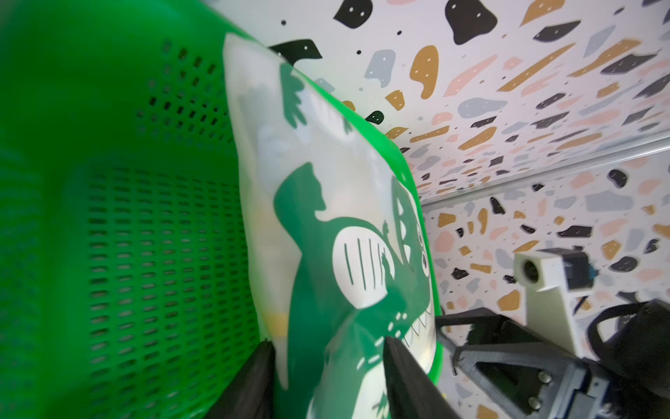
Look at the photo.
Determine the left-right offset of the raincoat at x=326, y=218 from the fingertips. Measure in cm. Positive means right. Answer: -0.2
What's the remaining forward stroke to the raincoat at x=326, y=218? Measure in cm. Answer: 1.5
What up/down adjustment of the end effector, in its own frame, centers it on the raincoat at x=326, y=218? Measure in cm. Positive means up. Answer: 4.8
